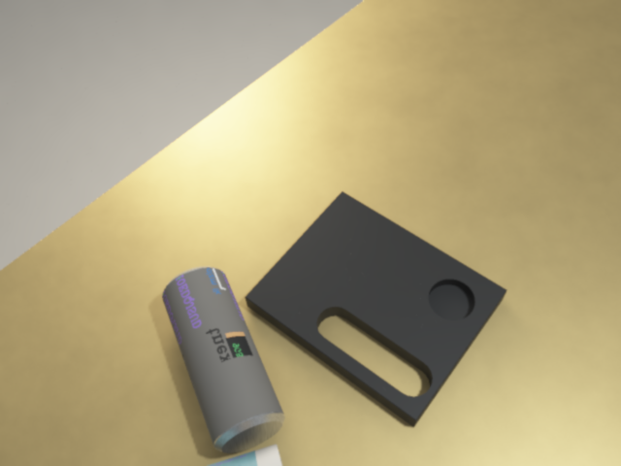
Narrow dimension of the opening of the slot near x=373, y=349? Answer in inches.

1 inch

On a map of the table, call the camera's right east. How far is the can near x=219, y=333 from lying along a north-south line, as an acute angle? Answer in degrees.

20 degrees

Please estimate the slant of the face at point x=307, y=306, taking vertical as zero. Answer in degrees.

90 degrees

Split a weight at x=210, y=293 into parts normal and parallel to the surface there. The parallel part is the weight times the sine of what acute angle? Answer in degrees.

21 degrees

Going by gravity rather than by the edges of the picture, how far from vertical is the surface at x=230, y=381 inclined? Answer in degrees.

89 degrees

